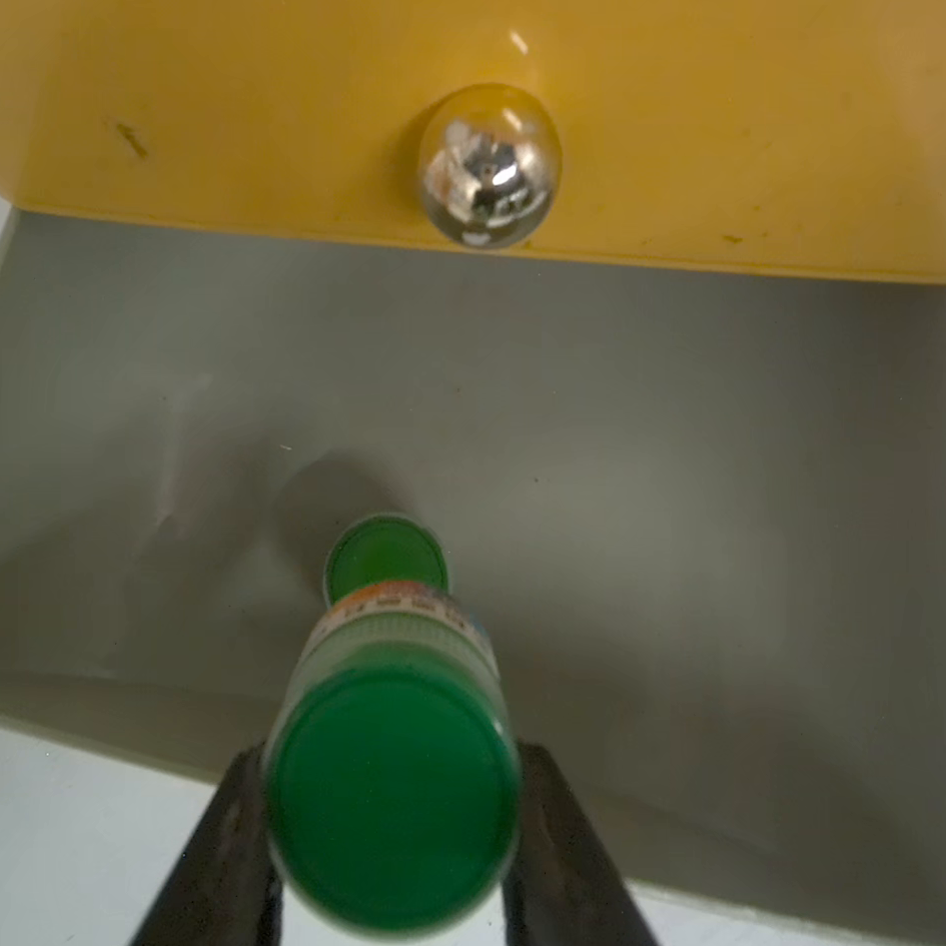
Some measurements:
Give me the width of the drawer knob at (490,143), please. Measure in inches.
Answer: roughly 0.8 inches
Judging from the image, how far is the green-lidded paint can at (389,748) from the drawer knob at (490,143)? Measure in inches.
Answer: 3.1 inches or so.
Camera-to-green-lidded paint can at (389,748) range? Measure in inches.
Answer: Around 3.3 inches.
